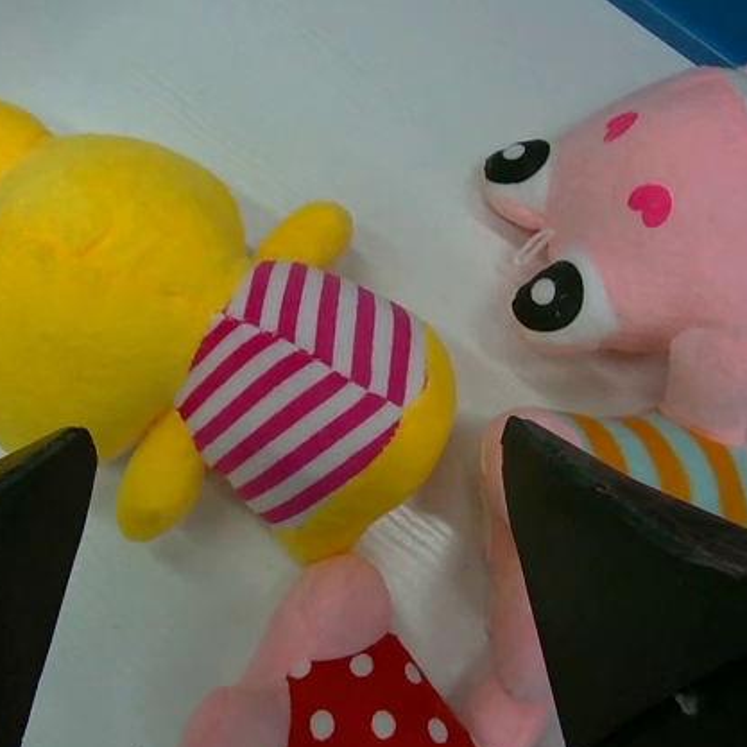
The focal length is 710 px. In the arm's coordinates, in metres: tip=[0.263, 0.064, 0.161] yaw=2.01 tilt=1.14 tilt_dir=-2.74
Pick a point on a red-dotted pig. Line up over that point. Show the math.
Red-dotted pig: pixel (371, 719)
Going straight down, the gripper lands at: (288, 470)
Gap right in the picture ≈ 0.026 m
Gap up in the picture ≈ -0.075 m
Picture right, in the arm's axes = (cos(yaw), sin(yaw)) = (cos(2.01), sin(2.01)) = (-0.425, 0.905)
Picture up, in the arm's axes = (-sin(yaw), cos(yaw)) = (-0.905, -0.425)
Move = gap right × picture right + gap up × picture up = 0.026 × (-0.425, 0.905) + (-0.075) × (-0.905, -0.425) = (0.057, 0.055) m
Target = tip + move = (0.263, 0.064) + (0.057, 0.055) = (0.320, 0.119) m
Distance to move = √(0.057² + 0.055²) = 0.079 m
Already lined up (within 0.02 m)? 0.079 ≥ 0.02, so no
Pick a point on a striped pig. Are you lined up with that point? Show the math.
Striped pig: pixel (658, 217)
Going straight down, the gripper lands at: (288, 470)
Gap right in the picture ≈ 0.124 m
Gap up in the picture ≈ 0.082 m
Picture right, in the arm's axes = (cos(yaw), sin(yaw)) = (cos(2.01), sin(2.01)) = (-0.425, 0.905)
Picture up, in the arm's axes = (-sin(yaw), cos(yaw)) = (-0.905, -0.425)
Move = gap right × picture right + gap up × picture up = 0.124 × (-0.425, 0.905) + 0.082 × (-0.905, -0.425) = (-0.127, 0.077) m
Target = tip + move = (0.263, 0.064) + (-0.127, 0.077) = (0.136, 0.141) m
Distance to move = √((-0.127)² + 0.077²) = 0.149 m
Lined up (within 0.02 m)? 0.149 ≥ 0.02, so no
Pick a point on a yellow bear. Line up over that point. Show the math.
Yellow bear: pixel (103, 307)
Going straight down, the gripper lands at: (288, 470)
Gap right in the picture ≈ -0.056 m
Gap up in the picture ≈ 0.047 m
Picture right, in the arm's axes = (cos(yaw), sin(yaw)) = (cos(2.01), sin(2.01)) = (-0.425, 0.905)
Picture up, in the arm's axes = (-sin(yaw), cos(yaw)) = (-0.905, -0.425)
Move = gap right × picture right + gap up × picture up = -0.056 × (-0.425, 0.905) + 0.047 × (-0.905, -0.425) = (-0.019, -0.071) m
Target = tip + move = (0.263, 0.064) + (-0.019, -0.071) = (0.244, -0.007) m
Distance to move = √((-0.019)² + (-0.071)²) = 0.073 m
Already lined up (within 0.02 m)? 0.073 ≥ 0.02, so no
